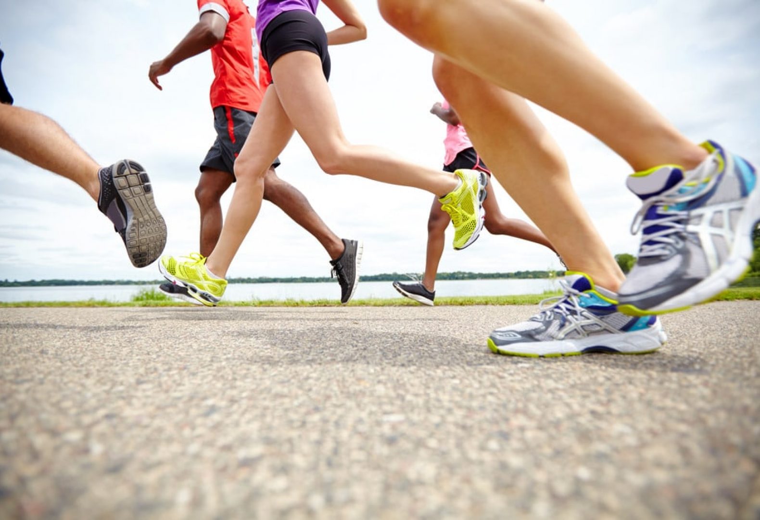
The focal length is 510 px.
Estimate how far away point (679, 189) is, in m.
0.709
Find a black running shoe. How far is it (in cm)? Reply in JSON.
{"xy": [132, 211], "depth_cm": 111.8}
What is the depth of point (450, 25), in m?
0.733
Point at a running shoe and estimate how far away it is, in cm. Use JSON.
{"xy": [579, 326], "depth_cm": 83.3}
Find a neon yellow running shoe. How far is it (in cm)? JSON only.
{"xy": [466, 207], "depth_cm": 135.3}
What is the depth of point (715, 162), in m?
0.697
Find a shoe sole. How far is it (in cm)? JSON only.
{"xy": [589, 345], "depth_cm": 82.1}
